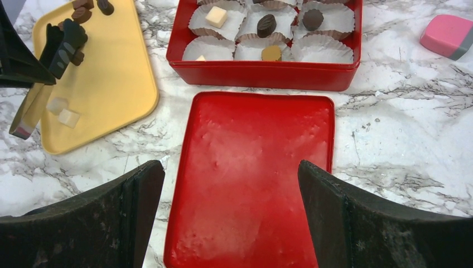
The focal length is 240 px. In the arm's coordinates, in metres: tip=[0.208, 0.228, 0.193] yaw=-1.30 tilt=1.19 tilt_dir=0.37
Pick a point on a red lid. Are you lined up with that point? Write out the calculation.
Red lid: pixel (239, 228)
Going straight down, the gripper lands at: (266, 191)
Error right in the picture ≈ -0.037 m
Error up in the picture ≈ -0.047 m
Picture right, in the arm's axes = (cos(yaw), sin(yaw)) = (cos(-1.30), sin(-1.30)) = (0.267, -0.964)
Picture up, in the arm's axes = (-sin(yaw), cos(yaw)) = (0.964, 0.267)
Move = error right * picture right + error up * picture up = -0.037 * (0.267, -0.964) + (-0.047) * (0.964, 0.267) = (-0.055, 0.023) m
Goal = tip + move = (0.208, 0.228) + (-0.055, 0.023) = (0.153, 0.251) m
Distance to move = sqrt((-0.055)^2 + 0.023^2) = 0.060 m
Lined up (within 0.02 m)? 0.060 >= 0.02, so no
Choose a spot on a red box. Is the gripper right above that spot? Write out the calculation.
Red box: pixel (278, 75)
Going straight down, the gripper lands at: (266, 191)
Error right in the picture ≈ 0.027 m
Error up in the picture ≈ 0.141 m
Picture right, in the arm's axes = (cos(yaw), sin(yaw)) = (cos(-1.30), sin(-1.30)) = (0.267, -0.964)
Picture up, in the arm's axes = (-sin(yaw), cos(yaw)) = (0.964, 0.267)
Move = error right * picture right + error up * picture up = 0.027 * (0.267, -0.964) + 0.141 * (0.964, 0.267) = (0.143, 0.012) m
Goal = tip + move = (0.208, 0.228) + (0.143, 0.012) = (0.351, 0.240) m
Distance to move = sqrt(0.143^2 + 0.012^2) = 0.144 m
Lined up (within 0.02 m)? 0.144 >= 0.02, so no
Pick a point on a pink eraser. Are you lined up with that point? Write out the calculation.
Pink eraser: pixel (447, 36)
Going straight down, the gripper lands at: (266, 191)
Error right in the picture ≈ 0.234 m
Error up in the picture ≈ 0.179 m
Picture right, in the arm's axes = (cos(yaw), sin(yaw)) = (cos(-1.30), sin(-1.30)) = (0.267, -0.964)
Picture up, in the arm's axes = (-sin(yaw), cos(yaw)) = (0.964, 0.267)
Move = error right * picture right + error up * picture up = 0.234 * (0.267, -0.964) + 0.179 * (0.964, 0.267) = (0.235, -0.178) m
Goal = tip + move = (0.208, 0.228) + (0.235, -0.178) = (0.443, 0.050) m
Distance to move = sqrt(0.235^2 + (-0.178)^2) = 0.295 m
Lined up (within 0.02 m)? 0.295 >= 0.02, so no
